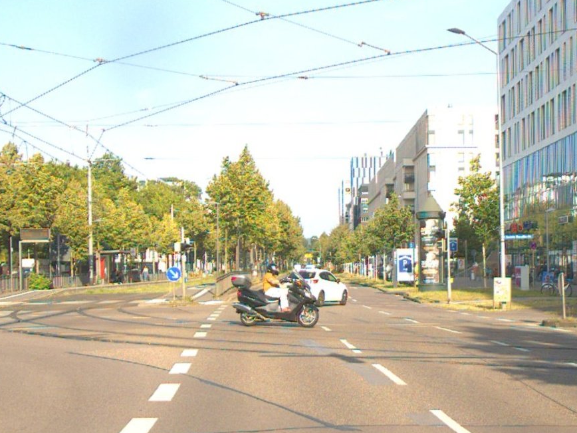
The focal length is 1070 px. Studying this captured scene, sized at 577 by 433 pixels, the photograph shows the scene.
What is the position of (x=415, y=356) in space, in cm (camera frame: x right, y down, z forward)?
(209, 219, 1743)

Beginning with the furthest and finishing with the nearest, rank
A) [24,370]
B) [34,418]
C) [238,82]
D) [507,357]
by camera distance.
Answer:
1. [238,82]
2. [507,357]
3. [24,370]
4. [34,418]

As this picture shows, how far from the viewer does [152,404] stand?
11819mm

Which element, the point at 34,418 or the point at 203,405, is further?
the point at 203,405

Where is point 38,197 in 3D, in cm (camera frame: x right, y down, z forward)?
(-1499, -103, 6521)

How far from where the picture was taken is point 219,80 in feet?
85.2

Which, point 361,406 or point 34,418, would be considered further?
point 361,406

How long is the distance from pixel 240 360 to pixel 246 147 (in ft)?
194

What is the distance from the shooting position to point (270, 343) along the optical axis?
823 inches

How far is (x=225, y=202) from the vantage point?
65.0 metres

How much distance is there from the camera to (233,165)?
7534 cm

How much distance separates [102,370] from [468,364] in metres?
5.42

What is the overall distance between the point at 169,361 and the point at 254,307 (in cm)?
1038

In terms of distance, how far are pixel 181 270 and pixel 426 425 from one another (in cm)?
3539

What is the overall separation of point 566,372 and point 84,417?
23.1 ft

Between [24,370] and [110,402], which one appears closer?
[110,402]

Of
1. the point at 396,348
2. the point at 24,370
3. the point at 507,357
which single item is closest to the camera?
the point at 24,370

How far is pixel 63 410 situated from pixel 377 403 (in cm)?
337

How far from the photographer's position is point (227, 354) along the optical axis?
1826 cm

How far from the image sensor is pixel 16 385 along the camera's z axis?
13.7 metres

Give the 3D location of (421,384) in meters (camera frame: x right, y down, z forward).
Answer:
(1.67, 2.01, 13.37)

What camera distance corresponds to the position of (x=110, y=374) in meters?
15.0

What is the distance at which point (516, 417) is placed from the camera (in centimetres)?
1051
